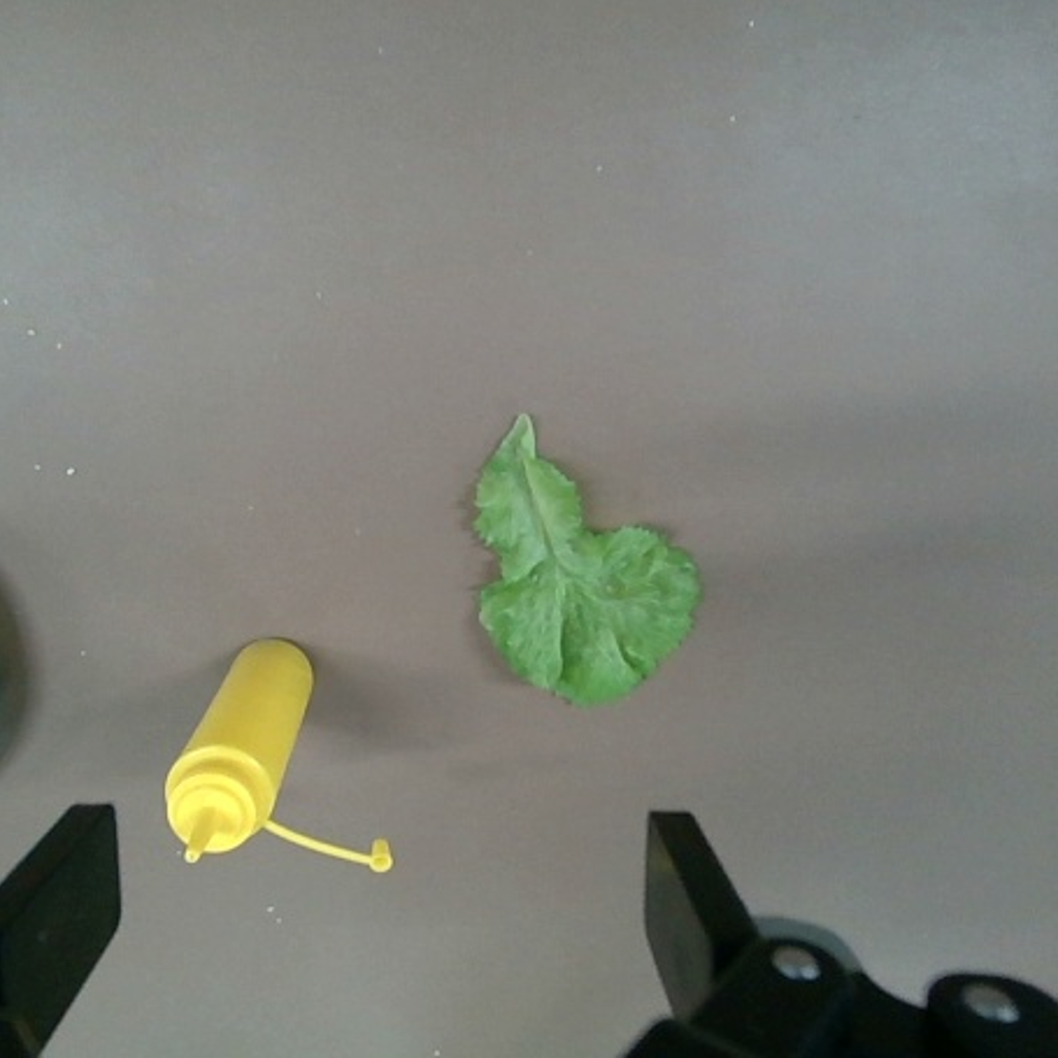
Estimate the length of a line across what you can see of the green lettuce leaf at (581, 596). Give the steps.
Physical size ≈ 14.1 cm
Opposite edges: (476, 505), (659, 663)
Apparent size = sqrt((659 - 476)^2 + (663 - 505)^2) = 242 px
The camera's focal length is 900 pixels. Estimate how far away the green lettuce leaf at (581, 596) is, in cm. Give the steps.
Distance = focal length * physical size / apparent size = 900 * 14.1 / 242 = 52.4 cm
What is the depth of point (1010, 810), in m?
0.558
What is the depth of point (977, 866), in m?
0.567
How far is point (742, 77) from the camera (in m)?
0.461
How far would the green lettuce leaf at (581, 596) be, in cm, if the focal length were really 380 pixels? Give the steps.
Distance = focal length * physical size / apparent size = 380 * 14.1 / 242 = 22.1 cm
